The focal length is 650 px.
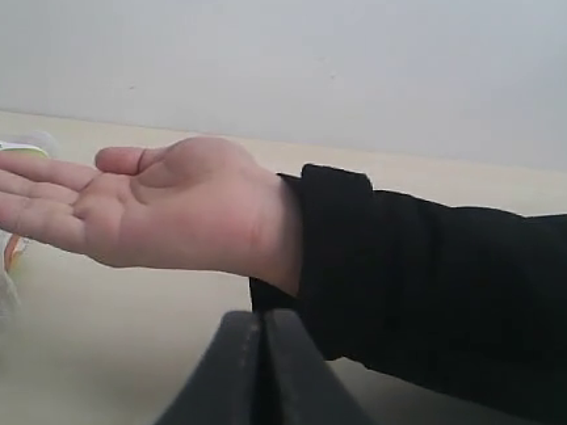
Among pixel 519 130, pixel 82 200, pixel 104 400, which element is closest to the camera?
pixel 82 200

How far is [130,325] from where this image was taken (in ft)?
1.39

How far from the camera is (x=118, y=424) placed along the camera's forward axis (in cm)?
35.5

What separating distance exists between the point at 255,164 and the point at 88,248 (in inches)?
3.14

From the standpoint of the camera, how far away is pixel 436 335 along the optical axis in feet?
0.92

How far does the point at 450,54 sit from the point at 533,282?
0.43m

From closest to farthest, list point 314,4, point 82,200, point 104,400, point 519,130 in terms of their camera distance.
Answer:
point 82,200
point 104,400
point 314,4
point 519,130

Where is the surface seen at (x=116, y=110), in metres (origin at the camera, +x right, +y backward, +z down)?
(-0.181, -0.691, -0.110)

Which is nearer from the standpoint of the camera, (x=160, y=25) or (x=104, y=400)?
(x=104, y=400)

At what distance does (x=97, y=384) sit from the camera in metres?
0.38

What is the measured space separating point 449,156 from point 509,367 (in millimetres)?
470

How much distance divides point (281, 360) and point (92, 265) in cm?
40.2

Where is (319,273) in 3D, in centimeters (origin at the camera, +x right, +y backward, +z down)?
(1.5, -26.7, 2.5)

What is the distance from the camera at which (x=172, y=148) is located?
28.6 centimetres

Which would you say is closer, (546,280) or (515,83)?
(546,280)

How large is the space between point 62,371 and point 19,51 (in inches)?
15.80

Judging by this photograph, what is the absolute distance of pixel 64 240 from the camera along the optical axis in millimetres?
261

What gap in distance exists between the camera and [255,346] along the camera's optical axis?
0.332ft

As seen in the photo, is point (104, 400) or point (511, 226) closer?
point (511, 226)

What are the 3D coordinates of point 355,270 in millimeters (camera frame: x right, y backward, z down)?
(29, -270, 24)

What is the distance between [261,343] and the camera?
0.10 m

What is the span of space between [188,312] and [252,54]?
31.7 centimetres

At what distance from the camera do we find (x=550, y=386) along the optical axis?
285mm
